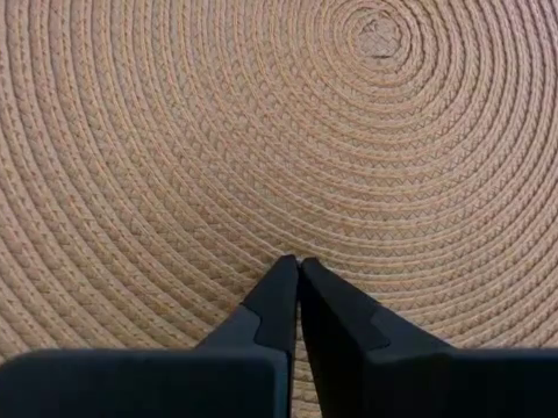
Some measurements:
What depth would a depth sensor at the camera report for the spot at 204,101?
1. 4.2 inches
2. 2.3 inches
1

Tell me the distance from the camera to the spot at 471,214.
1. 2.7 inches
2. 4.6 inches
2

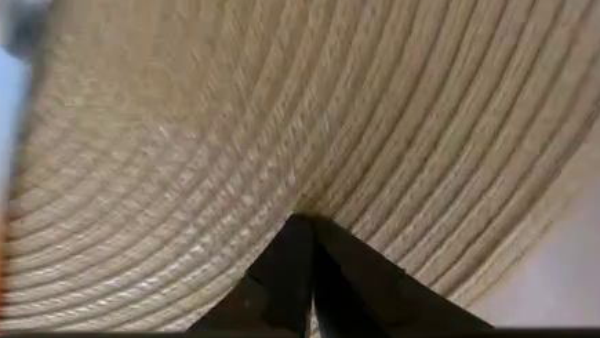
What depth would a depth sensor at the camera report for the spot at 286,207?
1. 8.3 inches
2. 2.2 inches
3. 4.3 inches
3

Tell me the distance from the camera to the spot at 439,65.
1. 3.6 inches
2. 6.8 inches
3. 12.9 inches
1

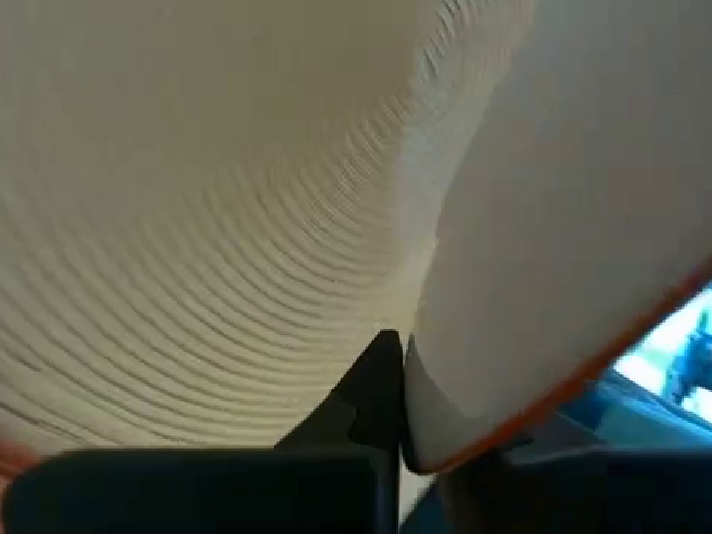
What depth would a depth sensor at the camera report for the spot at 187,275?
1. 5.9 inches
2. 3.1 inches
1

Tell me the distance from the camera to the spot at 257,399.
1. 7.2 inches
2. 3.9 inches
1

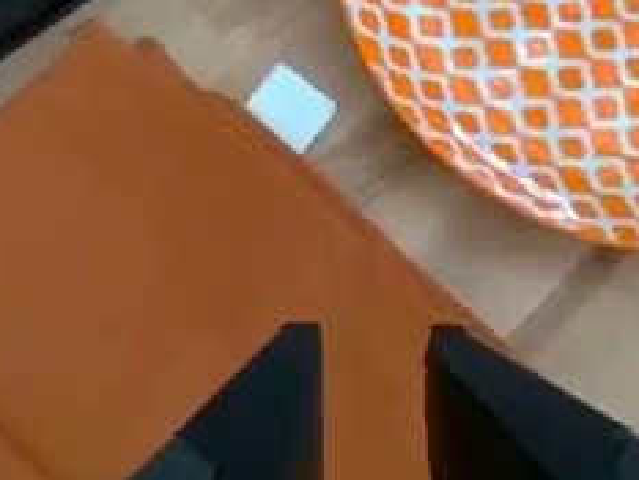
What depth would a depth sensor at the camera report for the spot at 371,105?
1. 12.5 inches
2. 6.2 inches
1

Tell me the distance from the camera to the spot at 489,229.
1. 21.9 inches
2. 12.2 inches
2

